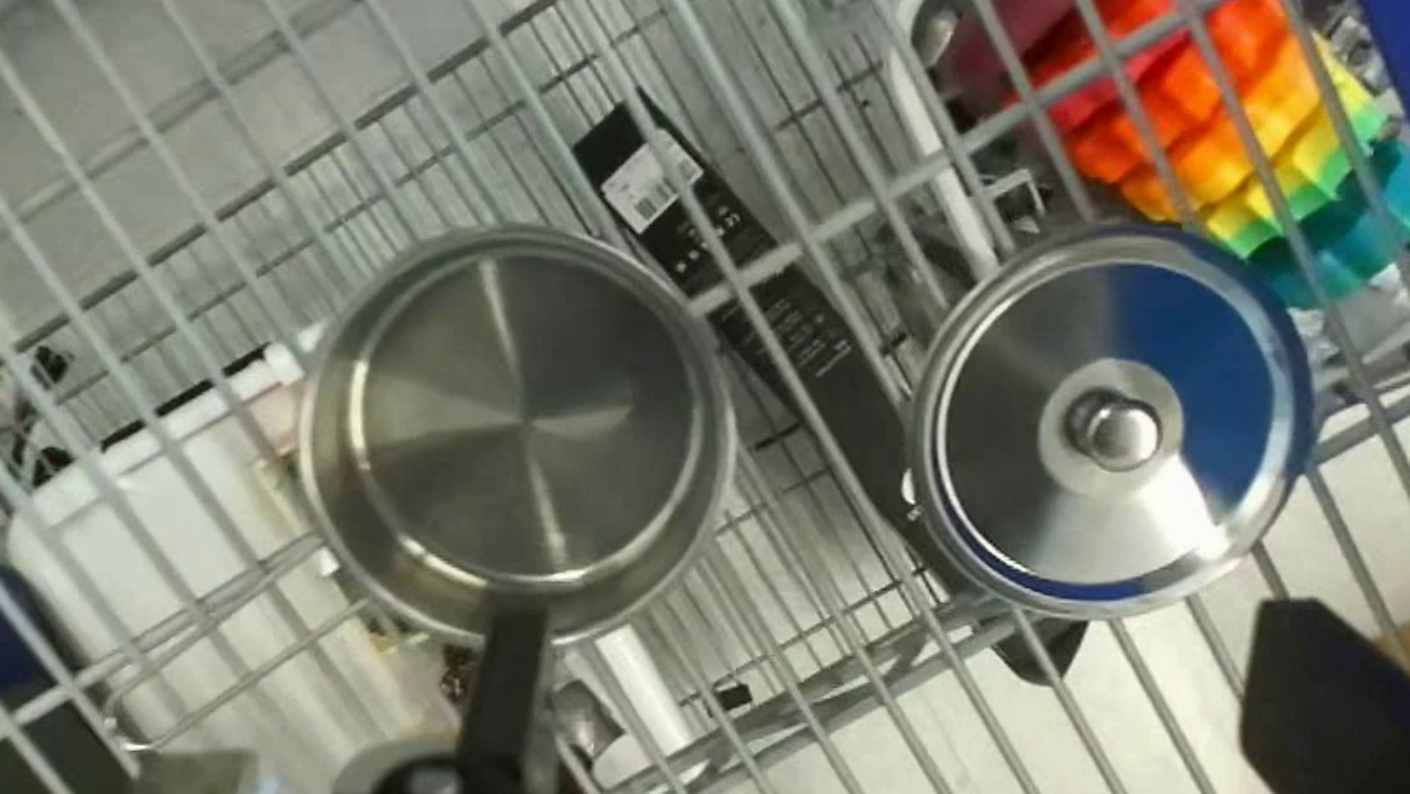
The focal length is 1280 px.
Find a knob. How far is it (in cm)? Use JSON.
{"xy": [1116, 430], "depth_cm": 31.7}
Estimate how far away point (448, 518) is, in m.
0.32
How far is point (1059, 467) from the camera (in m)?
0.33
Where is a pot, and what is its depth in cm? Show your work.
Pixel: (521, 422)
Edge pixels: (299, 445), (731, 421)
Size in pixels = √((731 − 299)² + (445 − 421)²) = 433 px
Actual size ≈ 10.3 cm
Depth = focal length × actual size / size in pixels = 1280 × 10.3 / 433 = 30.4 cm
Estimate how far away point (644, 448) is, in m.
0.32
